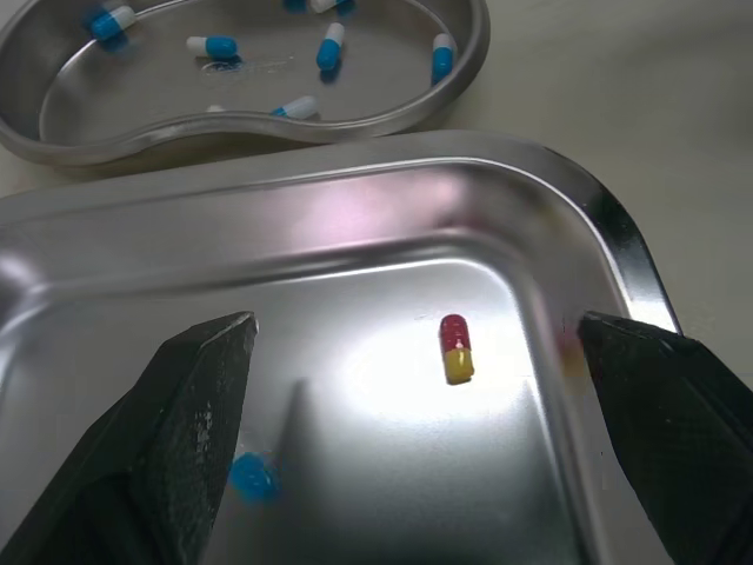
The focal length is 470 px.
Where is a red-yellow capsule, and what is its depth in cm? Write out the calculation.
Location: (458, 347)
Edge pixels: (451, 314), (460, 383)
Apparent size = √((460 − 451)² + (383 − 314)²) = 70 px
Real size ≈ 1.9 cm
Distance from the camera = focal length × real size / apparent size = 470 × 1.9 / 70 = 12.8 cm
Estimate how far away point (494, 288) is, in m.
0.14
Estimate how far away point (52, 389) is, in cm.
13.8
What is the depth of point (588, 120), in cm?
15.9
